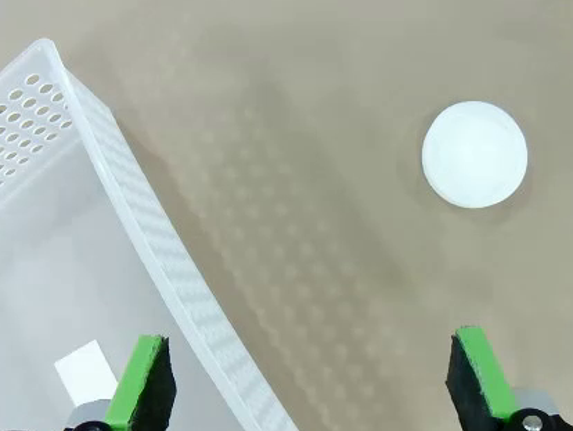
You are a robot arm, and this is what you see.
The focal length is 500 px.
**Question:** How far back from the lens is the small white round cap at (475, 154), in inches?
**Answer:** 9.3

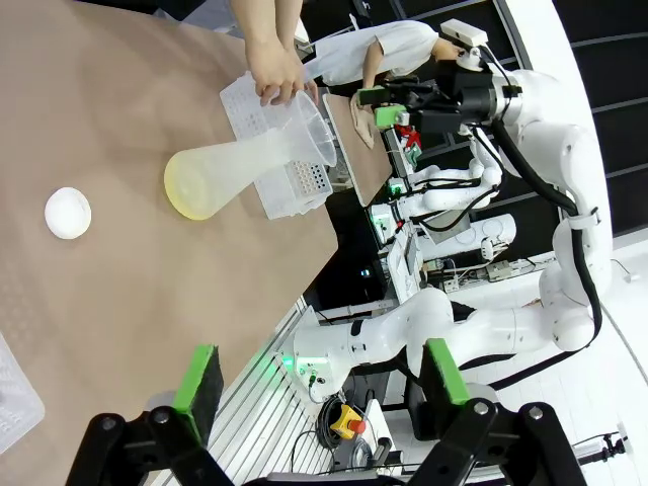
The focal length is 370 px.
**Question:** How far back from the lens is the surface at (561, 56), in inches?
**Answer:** 129.9

